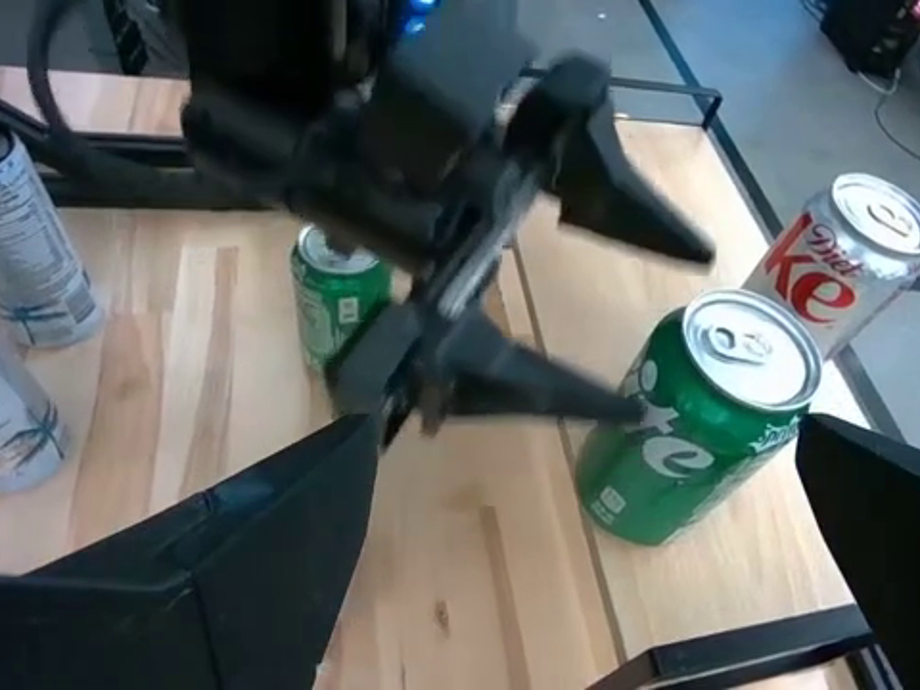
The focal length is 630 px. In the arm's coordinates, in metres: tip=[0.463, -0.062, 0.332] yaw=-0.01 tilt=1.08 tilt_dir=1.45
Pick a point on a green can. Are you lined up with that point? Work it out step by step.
Green can: at (702, 413)
Spot straight below the gripper: below the picture
Error right in the picture ≈ 0.059 m
Error up in the picture ≈ 0.064 m
Picture right, in the arm's axes = (cos(yaw), sin(yaw)) = (cos(-0.01), sin(-0.01)) = (1.000, -0.010)
Picture up, in the arm's axes = (-sin(yaw), cos(yaw)) = (0.010, 1.000)
Move = error right × picture right + error up × picture up = 0.059 × (1.000, -0.010) + 0.064 × (0.010, 1.000) = (0.060, 0.063) m
Target = tip + move = (0.463, -0.062) + (0.060, 0.063) = (0.523, 0.001) m
Distance to move = √(0.060² + 0.063²) = 0.087 m
Lined up (within 0.02 m)? 0.087 ≥ 0.02, so no
